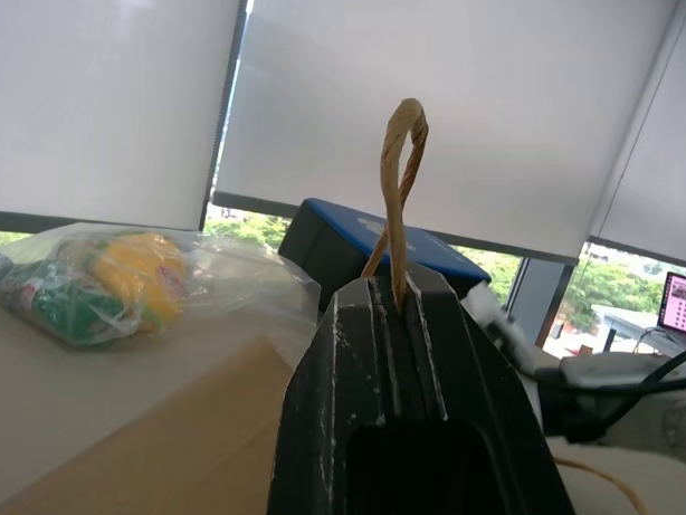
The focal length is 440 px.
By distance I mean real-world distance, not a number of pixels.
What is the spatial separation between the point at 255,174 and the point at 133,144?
0.204 m

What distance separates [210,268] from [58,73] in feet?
1.117

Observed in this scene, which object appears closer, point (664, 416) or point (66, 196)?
point (664, 416)

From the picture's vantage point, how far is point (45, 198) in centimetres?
61.6

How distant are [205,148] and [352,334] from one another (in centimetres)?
69.9

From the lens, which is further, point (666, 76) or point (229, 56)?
point (666, 76)

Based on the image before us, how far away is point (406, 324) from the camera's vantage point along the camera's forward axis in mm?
70

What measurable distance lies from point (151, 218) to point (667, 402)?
677 millimetres

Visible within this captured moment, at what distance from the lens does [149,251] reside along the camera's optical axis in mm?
457

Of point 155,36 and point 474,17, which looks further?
point 474,17

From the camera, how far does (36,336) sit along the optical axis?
0.380m

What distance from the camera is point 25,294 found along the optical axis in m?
0.400

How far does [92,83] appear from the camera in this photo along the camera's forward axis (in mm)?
600

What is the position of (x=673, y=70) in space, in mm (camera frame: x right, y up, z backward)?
(842, 477, -1105)

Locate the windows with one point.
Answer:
(456,114)

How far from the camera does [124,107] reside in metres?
0.629

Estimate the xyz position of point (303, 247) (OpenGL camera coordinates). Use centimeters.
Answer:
(-5.7, 1.5, -64.1)

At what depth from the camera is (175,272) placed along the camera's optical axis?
460 mm
